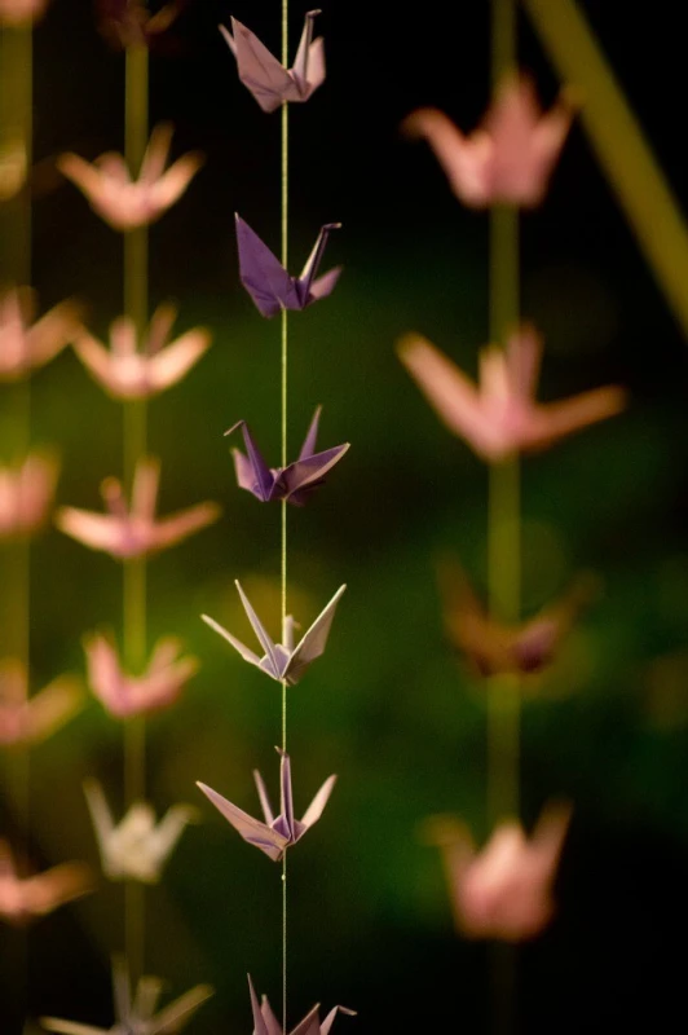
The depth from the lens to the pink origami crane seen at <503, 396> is 16 inches.
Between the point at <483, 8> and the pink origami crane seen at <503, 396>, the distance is 5 inches.
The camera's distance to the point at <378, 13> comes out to 17 inches.
